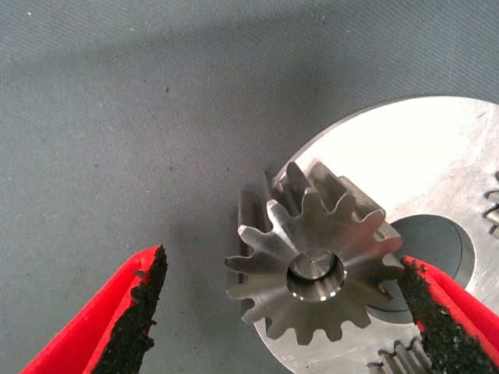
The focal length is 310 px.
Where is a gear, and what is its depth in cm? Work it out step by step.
Pixel: (316, 270)
Endpoints: (266, 329), (364, 194)
Apparent size = √((364 − 266)² + (329 − 194)²) = 167 px
True size ≈ 5.2 cm
Distance = focal length × true size / apparent size = 310 × 5.2 / 167 = 9.7 cm
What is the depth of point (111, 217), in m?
0.120
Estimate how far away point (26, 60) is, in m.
0.101
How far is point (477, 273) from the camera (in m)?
0.130
